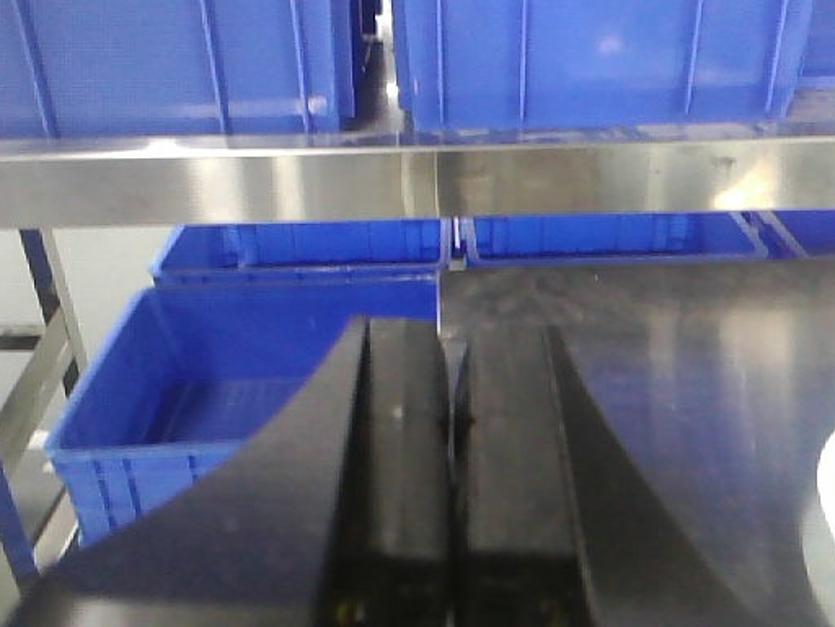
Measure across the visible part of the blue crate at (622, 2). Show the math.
Real size ≈ 32.1 cm
Opposite edges: (394, 5), (812, 1)
Apparent size = √((812 - 394)² + (5 - 1)²) = 418 px
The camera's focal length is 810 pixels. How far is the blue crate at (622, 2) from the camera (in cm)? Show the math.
Depth = focal length · real size / apparent size = 810 · 32.1 / 418 = 62.2 cm
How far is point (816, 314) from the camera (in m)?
0.574
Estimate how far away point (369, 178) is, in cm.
61.2
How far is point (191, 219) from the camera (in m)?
0.625
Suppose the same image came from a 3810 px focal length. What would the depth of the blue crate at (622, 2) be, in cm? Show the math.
Depth = focal length · real size / apparent size = 3810 · 32.1 / 418 = 292.6 cm
